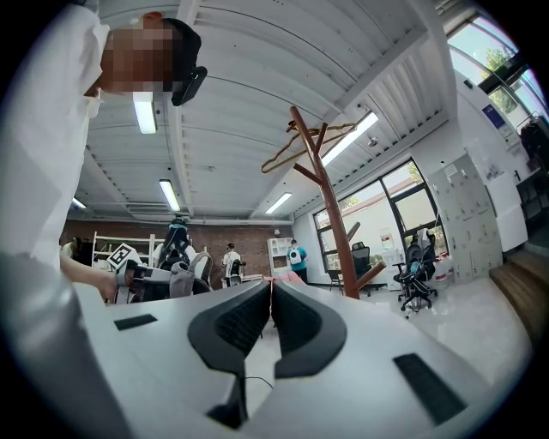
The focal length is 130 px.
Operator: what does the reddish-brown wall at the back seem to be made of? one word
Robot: brick
Operator: What depth does the camera see the surface at x=377, y=224 at? Tell me briefly.
Robot: Roughly 2.86 metres.
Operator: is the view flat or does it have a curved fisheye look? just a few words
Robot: curved fisheye look
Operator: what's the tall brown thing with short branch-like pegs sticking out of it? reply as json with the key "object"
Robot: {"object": "coat rack"}
Operator: How long would a straight line from the surface at x=318, y=209 to the spot at x=332, y=201 be? Answer in a sentence.
Robot: That's roughly 4.50 metres.
